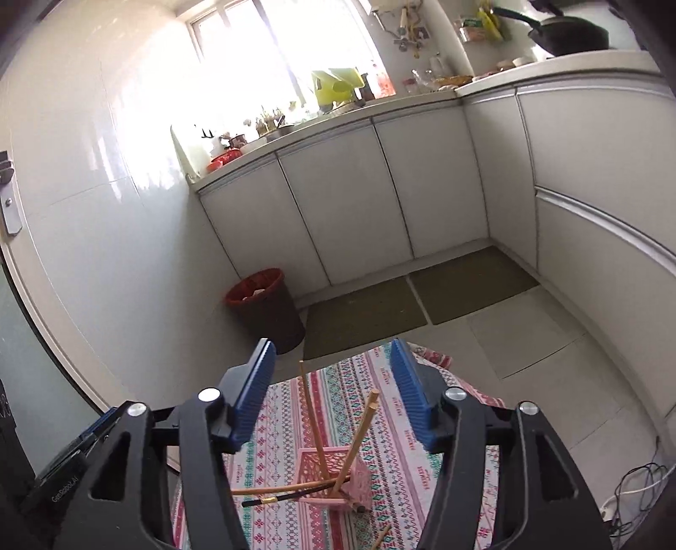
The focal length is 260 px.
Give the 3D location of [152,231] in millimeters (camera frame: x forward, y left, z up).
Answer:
(683, 586, 155)

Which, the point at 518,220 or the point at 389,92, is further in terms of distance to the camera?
the point at 389,92

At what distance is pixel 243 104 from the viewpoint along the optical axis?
127.6 cm

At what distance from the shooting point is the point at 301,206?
101.9 centimetres

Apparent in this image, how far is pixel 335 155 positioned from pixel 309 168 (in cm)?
11.4

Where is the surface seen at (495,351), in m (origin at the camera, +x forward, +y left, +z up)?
(0.659, -0.491, -0.216)

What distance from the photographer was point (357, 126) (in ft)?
2.841

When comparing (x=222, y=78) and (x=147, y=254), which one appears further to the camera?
(x=222, y=78)

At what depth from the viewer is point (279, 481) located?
1.063 feet

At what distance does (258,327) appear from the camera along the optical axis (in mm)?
968

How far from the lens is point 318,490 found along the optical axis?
236mm

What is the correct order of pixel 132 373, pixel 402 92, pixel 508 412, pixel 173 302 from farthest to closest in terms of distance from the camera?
pixel 402 92 → pixel 173 302 → pixel 132 373 → pixel 508 412

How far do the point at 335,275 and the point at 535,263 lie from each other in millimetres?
848

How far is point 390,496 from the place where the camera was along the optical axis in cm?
25.8

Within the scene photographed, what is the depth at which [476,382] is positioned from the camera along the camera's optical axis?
60.7 cm

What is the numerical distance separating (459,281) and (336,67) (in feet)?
3.957

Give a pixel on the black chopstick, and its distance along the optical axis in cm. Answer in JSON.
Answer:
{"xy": [274, 499], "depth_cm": 19.9}

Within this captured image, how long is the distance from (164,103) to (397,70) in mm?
1260
